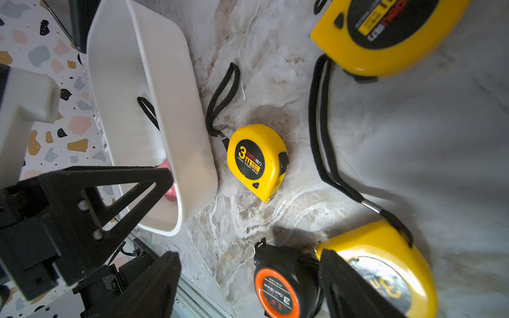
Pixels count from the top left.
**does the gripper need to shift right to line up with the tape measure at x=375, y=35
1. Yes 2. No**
1

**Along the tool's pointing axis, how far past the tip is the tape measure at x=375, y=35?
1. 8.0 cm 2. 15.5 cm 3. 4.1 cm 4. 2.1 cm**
3

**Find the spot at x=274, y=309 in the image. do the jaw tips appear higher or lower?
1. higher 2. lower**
1

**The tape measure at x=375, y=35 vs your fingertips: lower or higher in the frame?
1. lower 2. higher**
2

